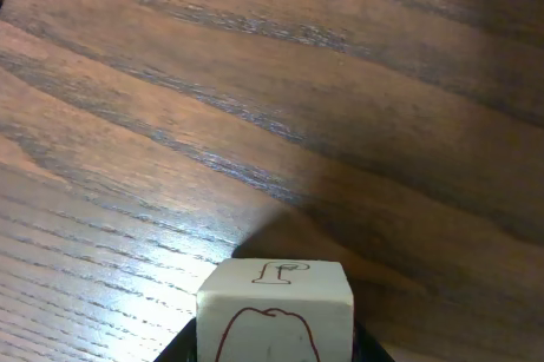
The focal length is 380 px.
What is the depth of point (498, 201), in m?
0.093
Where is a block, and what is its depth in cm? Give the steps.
Location: (275, 304)
Edge pixels: (197, 341), (352, 341)
Apparent span = 352 − 197 = 155 px
Physical span ≈ 3.0 cm
Depth = focal length × physical span ÷ apparent span = 380 × 3.0 ÷ 155 = 7.4 cm
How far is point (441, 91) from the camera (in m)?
0.092
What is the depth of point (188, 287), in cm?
10.7
